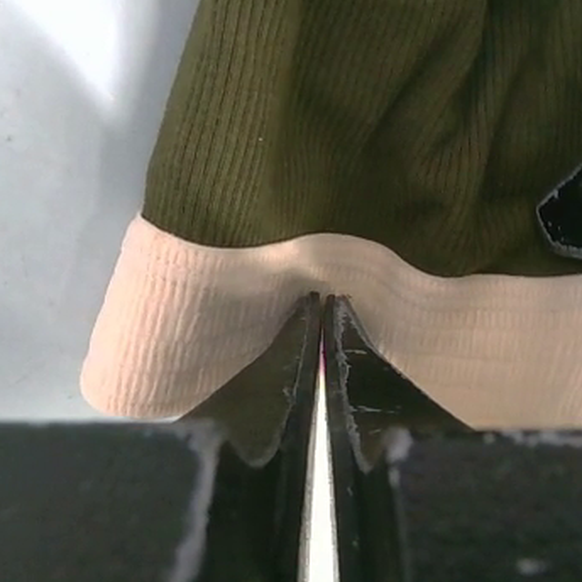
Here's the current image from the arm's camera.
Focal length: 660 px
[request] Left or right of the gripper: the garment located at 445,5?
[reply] right
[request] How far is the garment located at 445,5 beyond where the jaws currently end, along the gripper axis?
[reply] roughly 3.4 centimetres
